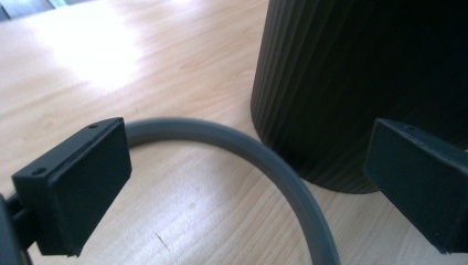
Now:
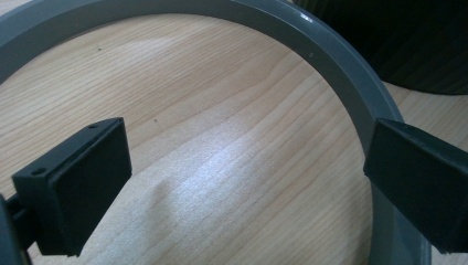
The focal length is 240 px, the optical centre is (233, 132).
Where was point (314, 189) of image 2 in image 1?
out of view
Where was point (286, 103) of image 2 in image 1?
[253, 212]
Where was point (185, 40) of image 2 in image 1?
[177, 164]
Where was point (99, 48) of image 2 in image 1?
hidden
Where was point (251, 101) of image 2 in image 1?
[228, 213]
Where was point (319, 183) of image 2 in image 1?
out of view
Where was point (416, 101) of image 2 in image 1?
[341, 200]
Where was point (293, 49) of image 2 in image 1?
[255, 166]
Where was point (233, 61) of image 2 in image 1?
[213, 180]
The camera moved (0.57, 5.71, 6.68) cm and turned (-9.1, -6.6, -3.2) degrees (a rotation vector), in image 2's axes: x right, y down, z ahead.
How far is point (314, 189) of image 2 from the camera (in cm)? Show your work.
Match in image 1: out of view, so can't triangulate
Estimated depth ~ 12.9 cm
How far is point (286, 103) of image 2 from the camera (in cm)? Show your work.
Match in image 1: (253, 212)
Lens distortion: small
With the camera's turn undone = (253, 212) rotated by (9.1, 6.6, 3.2) degrees = (277, 174)
Parallax in y = 174 - 103 = 71 px
Pixels from centre = 174 - 132 = 42 px
Depth = (focal length * move down - pixels from centre * move ahead) / parallax = (240 * 5.71 - 42 * 6.68) / 71 = (1370.4 - 280.56) / 71 = 1089.84 / 71 = 15.3 cm
